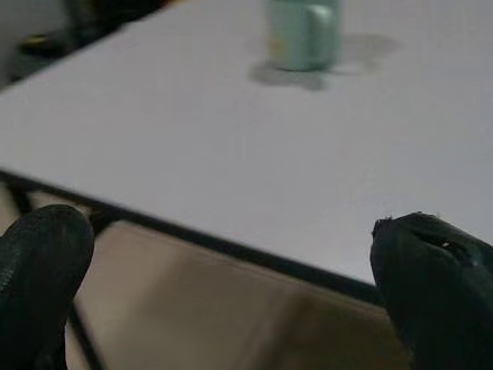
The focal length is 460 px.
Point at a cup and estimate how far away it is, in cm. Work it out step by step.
Position in the image: (301, 5)
Opposite edges: (267, 23), (339, 23)
Size in pixels = 339 - 267 = 72 px
Physical size ~ 7.2 cm
Distance = focal length * physical size / size in pixels = 460 * 7.2 / 72 = 46.0 cm
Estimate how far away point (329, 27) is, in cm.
45.2
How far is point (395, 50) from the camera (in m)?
0.494
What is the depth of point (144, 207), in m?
0.343
